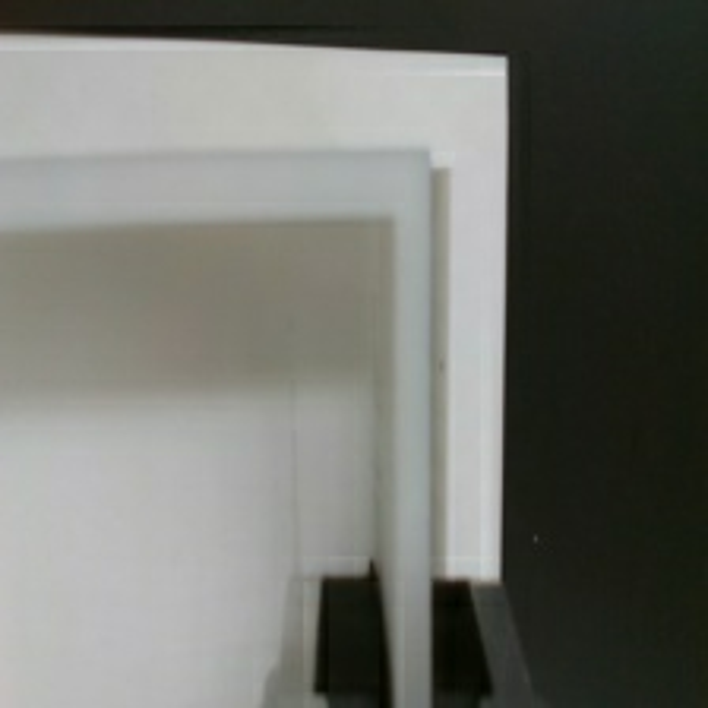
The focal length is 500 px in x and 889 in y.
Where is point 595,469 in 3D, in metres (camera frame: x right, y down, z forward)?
(0.101, 0.029, 0.214)

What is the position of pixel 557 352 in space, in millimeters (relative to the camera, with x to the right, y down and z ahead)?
(82, 1, 206)

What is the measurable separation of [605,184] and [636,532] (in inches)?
3.44

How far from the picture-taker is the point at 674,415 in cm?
22.0

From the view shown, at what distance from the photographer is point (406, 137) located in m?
0.157

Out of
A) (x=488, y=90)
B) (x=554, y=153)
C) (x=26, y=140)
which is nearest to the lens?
(x=26, y=140)

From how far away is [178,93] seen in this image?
5.63 inches

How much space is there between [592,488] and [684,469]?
46 mm

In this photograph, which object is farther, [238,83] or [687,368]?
[687,368]

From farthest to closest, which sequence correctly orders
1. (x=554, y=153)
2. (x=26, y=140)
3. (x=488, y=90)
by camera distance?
1. (x=554, y=153)
2. (x=488, y=90)
3. (x=26, y=140)

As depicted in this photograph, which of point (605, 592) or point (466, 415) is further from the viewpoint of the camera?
point (605, 592)

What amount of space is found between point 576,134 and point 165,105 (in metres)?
0.153

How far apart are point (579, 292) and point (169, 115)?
0.525ft

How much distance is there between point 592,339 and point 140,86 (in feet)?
0.581

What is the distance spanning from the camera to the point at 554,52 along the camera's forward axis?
0.196 meters

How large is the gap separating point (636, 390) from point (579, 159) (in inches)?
2.46

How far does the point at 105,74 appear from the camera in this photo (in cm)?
13.9

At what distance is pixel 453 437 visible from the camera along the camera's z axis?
16.8cm

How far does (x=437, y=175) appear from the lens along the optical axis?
0.164 metres

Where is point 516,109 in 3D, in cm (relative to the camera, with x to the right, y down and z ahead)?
(6.1, -5.2, 19.5)

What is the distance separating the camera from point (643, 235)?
210mm

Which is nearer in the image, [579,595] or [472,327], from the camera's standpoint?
[472,327]

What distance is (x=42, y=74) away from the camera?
0.136m
